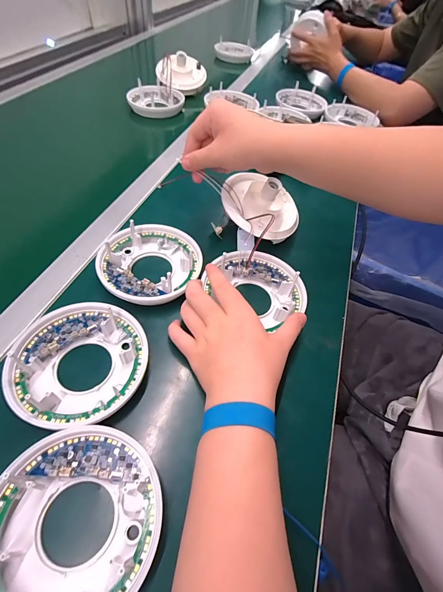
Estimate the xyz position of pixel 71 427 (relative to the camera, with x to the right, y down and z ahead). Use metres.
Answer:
(-0.132, 0.115, 0.264)

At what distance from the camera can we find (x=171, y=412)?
0.986 feet

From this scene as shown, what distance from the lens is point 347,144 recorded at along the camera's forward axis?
33.4 centimetres

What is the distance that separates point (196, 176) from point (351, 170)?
7.71 inches

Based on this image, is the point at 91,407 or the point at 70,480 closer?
the point at 70,480

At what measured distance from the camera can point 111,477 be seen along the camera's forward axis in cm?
25.0

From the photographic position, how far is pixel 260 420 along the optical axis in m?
0.240

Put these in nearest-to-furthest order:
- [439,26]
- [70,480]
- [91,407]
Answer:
[70,480]
[91,407]
[439,26]

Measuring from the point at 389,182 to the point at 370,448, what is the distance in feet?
1.175

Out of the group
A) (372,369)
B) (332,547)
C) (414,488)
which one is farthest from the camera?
(372,369)

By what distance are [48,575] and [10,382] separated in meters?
0.157

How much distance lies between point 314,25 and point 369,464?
3.540 ft

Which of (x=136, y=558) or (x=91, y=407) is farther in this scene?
(x=91, y=407)

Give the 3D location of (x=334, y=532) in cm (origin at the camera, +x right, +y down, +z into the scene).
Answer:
(13.6, 28.5, 36.2)

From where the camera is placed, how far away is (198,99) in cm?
77.3

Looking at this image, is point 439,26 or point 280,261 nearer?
point 280,261

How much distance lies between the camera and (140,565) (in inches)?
8.64

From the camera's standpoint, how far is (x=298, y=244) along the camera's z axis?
456 mm

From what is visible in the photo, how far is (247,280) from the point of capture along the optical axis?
40.8 centimetres

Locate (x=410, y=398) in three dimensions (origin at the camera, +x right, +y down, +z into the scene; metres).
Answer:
(0.278, 0.151, 0.441)

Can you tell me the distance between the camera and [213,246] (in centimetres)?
45.6

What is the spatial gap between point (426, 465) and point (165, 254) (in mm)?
405

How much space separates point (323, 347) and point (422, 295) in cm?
43.1
